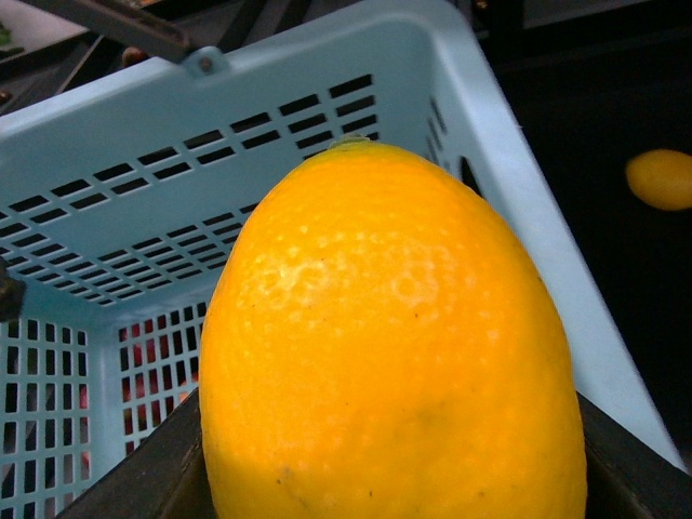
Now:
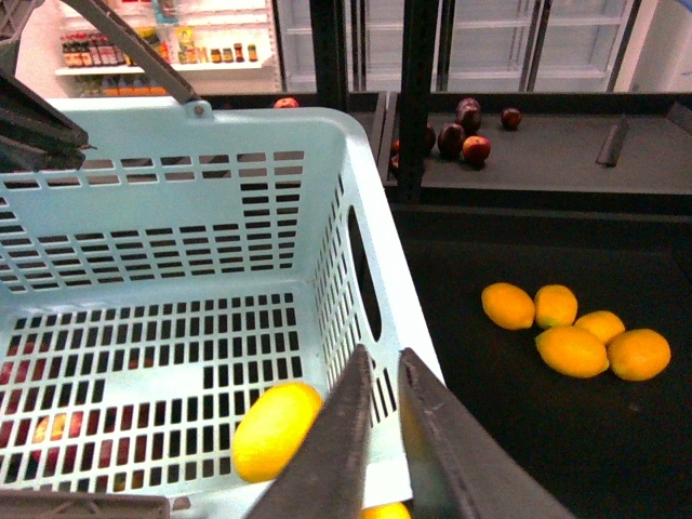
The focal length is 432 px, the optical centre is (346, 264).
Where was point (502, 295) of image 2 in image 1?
[659, 169]
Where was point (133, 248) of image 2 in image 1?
[198, 241]
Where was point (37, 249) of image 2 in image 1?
[102, 267]
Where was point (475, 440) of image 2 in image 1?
on the gripper
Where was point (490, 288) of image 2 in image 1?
[638, 159]
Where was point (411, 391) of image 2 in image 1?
on the gripper
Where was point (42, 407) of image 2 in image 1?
[164, 418]
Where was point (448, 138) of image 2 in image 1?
out of view
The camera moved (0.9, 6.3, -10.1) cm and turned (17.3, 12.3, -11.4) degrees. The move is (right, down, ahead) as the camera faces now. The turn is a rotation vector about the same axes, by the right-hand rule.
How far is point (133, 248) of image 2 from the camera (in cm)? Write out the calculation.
Same point in image 1: (198, 241)
Lens distortion: small
Without the rotation = (198, 241) rotated by (-17.3, -12.3, 11.4) degrees = (75, 335)
Shift in y = 335 - 248 = 87 px
Pixels from centre = 335 - 264 = 71 px
Depth = (focal length * move down - pixels from centre * move ahead) / shift = (432 * 6.3 - 71 * (-10.1)) / 87 = (2721.6 - (-717.1)) / 87 = 3438.7 / 87 = 39.5 cm
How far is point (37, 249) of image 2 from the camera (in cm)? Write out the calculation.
Same point in image 1: (102, 267)
Lens distortion: small
Without the rotation = (102, 267) rotated by (-17.3, -12.3, 11.4) degrees = (-60, 343)
Shift in x = -60 - 37 = -97 px
Pixels from centre = -60 - 346 = -406 px
Depth = (focal length * move right - pixels from centre * move ahead) / shift = (432 * 0.9 - (-406) * (-10.1)) / (-97) = (388.8 - 4100.6) / (-97) = -3711.8 / (-97) = 38.3 cm
